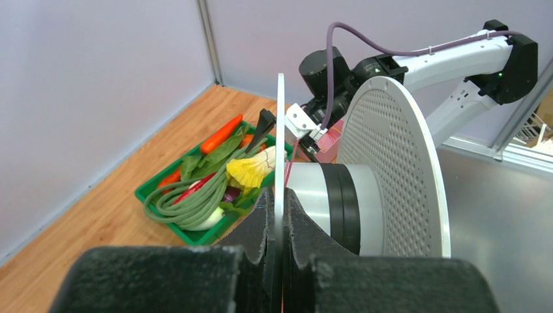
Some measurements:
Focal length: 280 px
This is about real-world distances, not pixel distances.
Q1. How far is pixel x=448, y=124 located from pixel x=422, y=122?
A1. 525 mm

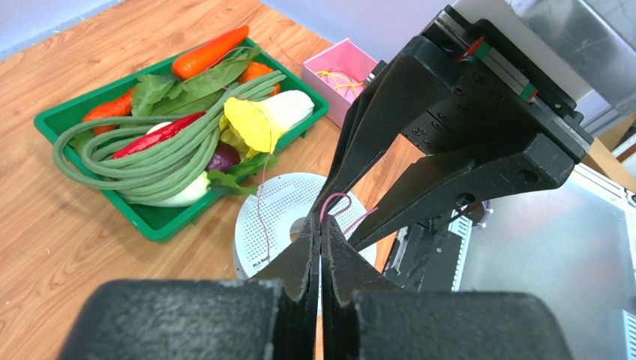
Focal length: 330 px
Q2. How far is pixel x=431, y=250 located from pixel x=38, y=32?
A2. 791 mm

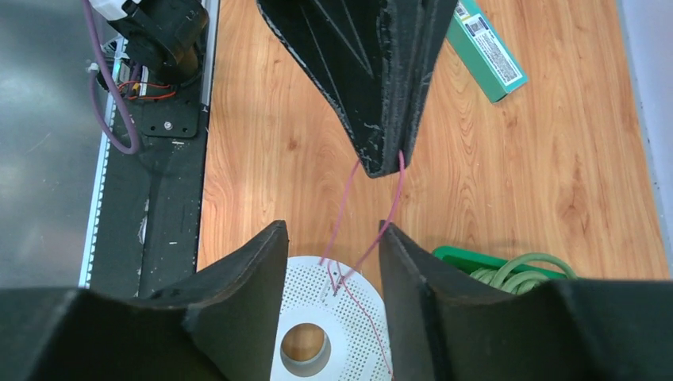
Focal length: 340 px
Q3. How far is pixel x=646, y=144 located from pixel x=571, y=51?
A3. 202 mm

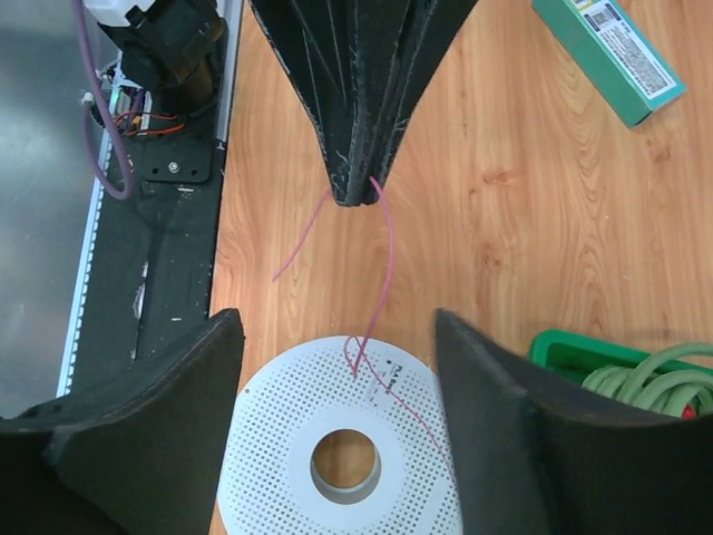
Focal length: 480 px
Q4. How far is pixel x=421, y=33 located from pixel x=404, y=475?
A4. 329 mm

